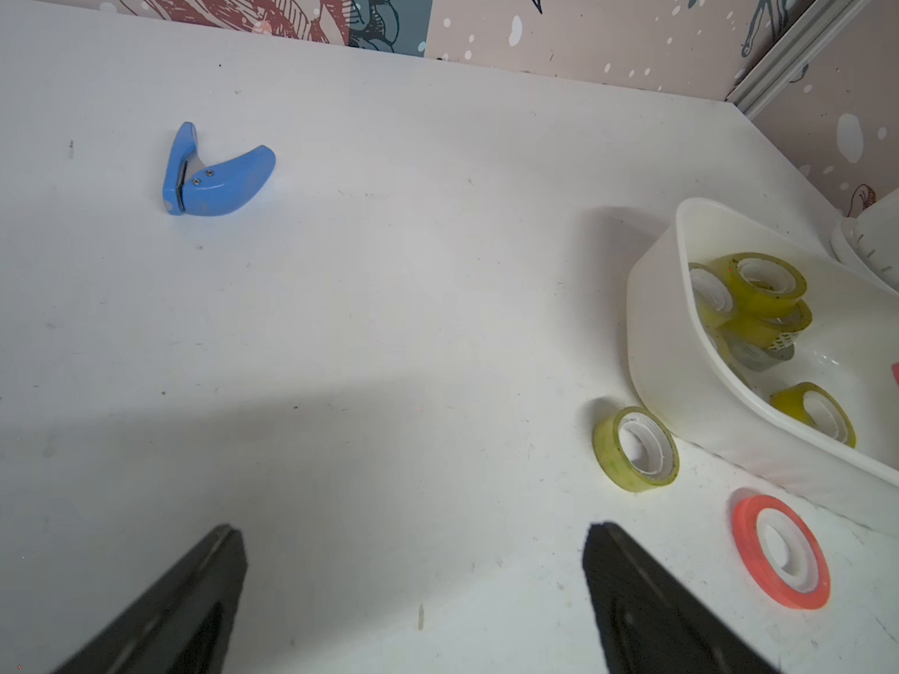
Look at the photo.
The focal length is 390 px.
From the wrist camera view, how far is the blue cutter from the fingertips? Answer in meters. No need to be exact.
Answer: 0.21 meters
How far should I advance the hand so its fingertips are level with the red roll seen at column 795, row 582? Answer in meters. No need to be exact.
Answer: 0.07 meters
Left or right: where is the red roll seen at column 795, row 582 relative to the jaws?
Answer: Right
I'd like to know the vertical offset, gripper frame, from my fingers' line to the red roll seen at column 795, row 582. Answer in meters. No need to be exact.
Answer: 0.14 meters down
